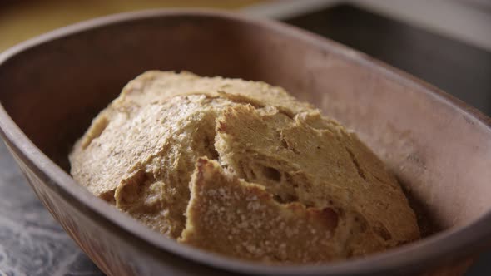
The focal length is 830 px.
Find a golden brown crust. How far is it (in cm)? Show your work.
Pixel: (244, 169)
Opposite edges: (86, 131), (414, 219)
Apparent size = sqrt((414 - 86)^2 + (219 - 131)^2) = 340 px
True size ≈ 20.0 cm
Depth = focal length * true size / apparent size = 830 * 20.0 / 340 = 48.8 cm
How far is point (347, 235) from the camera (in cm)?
46.5
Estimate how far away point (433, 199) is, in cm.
52.0
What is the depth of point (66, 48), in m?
0.617
